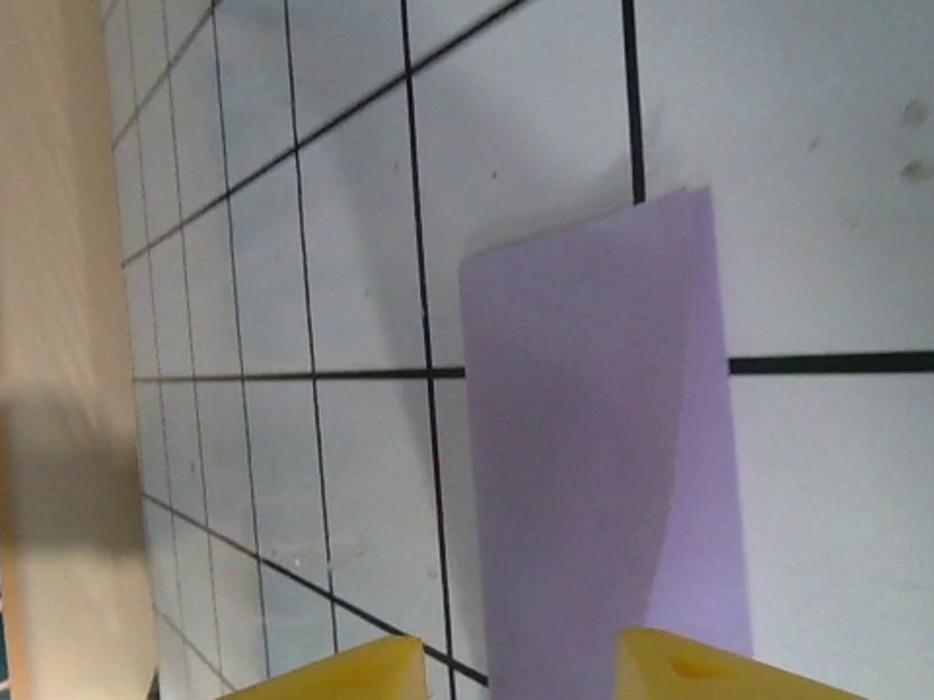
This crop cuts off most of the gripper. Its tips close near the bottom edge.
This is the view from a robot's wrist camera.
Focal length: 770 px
Question: what's the forward distance to the paper at [588, 420] from the fingertips along the tool axis
Answer in a sentence.
Answer: To be level with the paper at [588, 420], the gripper must still advance 11 centimetres.

Question: How far to the side of the end effector does the paper at [588, 420] lie? Answer in a sentence.
Answer: The left/right gap between the gripper fingers and the paper at [588, 420] measures 2 centimetres to the right.

